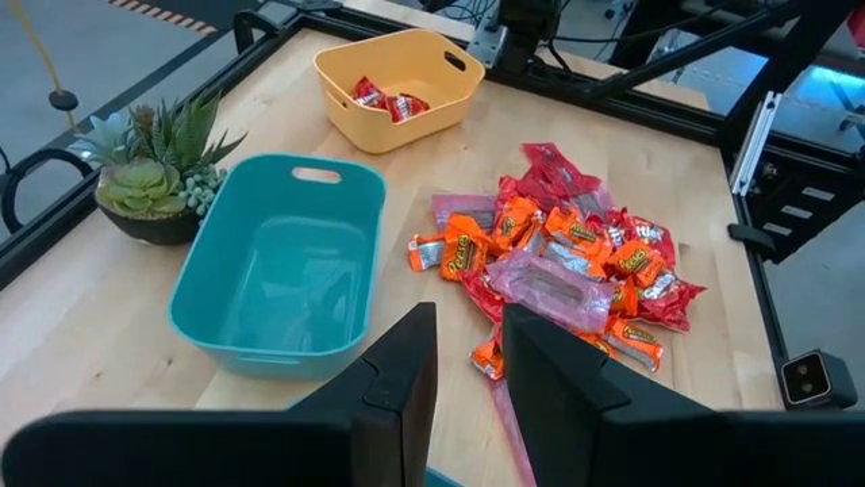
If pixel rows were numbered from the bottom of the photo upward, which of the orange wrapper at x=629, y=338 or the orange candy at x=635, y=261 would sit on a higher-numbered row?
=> the orange candy
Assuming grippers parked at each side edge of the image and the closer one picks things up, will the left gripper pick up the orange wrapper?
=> no
